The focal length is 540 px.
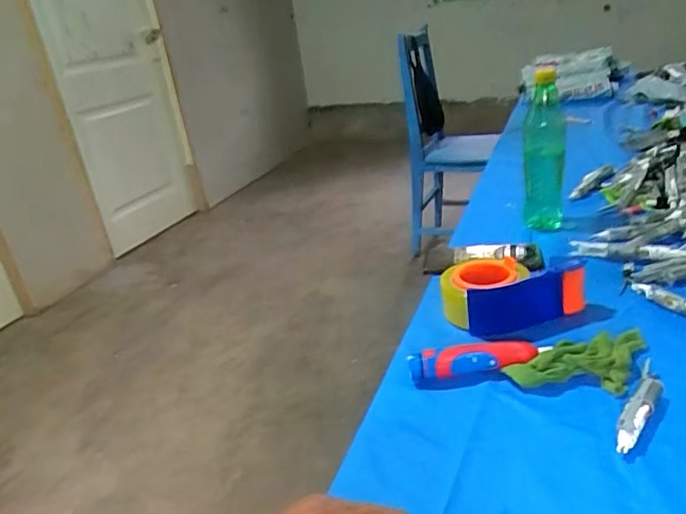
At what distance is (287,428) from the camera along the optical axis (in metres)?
1.454

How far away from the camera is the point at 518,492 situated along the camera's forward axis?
414 millimetres

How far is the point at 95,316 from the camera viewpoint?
2.109 metres

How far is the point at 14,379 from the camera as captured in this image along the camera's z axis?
184.2 cm

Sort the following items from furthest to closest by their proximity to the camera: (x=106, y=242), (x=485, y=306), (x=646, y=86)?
(x=106, y=242), (x=646, y=86), (x=485, y=306)

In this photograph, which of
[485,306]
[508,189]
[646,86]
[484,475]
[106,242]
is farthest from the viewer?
[106,242]

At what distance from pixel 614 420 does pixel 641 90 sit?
1373mm

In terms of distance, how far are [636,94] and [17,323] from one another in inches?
89.23

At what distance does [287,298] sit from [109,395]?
70.2 cm

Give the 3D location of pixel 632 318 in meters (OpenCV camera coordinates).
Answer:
(0.324, 0.069, 0.585)

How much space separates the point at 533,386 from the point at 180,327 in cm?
165.8

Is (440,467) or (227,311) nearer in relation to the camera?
(440,467)

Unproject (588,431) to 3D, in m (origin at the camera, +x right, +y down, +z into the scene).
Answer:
(0.212, 0.150, 0.454)

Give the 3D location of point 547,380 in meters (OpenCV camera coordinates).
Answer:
(0.196, 0.119, 0.508)

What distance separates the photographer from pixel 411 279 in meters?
2.027

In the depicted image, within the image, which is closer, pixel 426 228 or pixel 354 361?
pixel 354 361

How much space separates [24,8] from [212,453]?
1.925 m

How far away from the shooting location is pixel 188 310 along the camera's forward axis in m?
2.132

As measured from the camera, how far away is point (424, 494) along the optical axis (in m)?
0.426

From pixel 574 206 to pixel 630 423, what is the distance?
509 mm

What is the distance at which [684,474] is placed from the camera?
1.311ft

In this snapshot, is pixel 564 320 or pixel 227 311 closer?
pixel 564 320

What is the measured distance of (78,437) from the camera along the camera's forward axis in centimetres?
152.0
